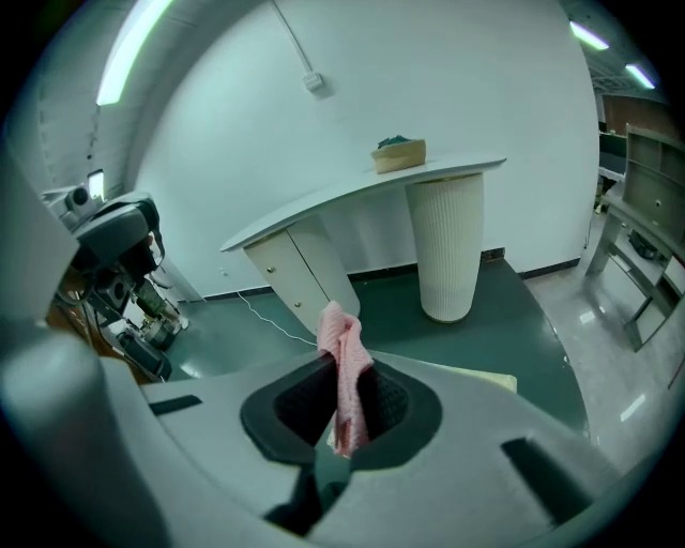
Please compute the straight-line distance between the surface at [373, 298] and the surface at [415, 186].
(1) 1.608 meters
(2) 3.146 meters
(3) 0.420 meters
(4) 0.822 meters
4
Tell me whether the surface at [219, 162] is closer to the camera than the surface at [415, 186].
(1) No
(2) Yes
1
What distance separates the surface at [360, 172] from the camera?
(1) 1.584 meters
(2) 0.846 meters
2
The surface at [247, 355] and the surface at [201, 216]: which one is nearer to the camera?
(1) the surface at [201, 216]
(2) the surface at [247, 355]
2
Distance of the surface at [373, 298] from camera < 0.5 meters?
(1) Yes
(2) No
2
